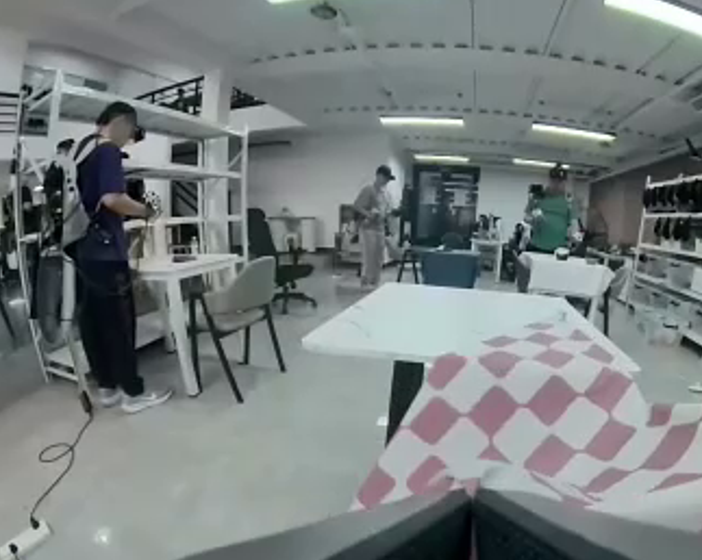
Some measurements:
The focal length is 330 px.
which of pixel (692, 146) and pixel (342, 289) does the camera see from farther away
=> Pixel (342, 289).
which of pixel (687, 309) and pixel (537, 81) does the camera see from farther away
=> Pixel (537, 81).
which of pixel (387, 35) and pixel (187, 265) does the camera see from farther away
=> Pixel (387, 35).
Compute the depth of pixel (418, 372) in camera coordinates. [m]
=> Around 0.79m.
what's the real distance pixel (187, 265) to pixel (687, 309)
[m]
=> Around 4.34m.
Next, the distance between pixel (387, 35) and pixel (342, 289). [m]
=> Around 3.20m.
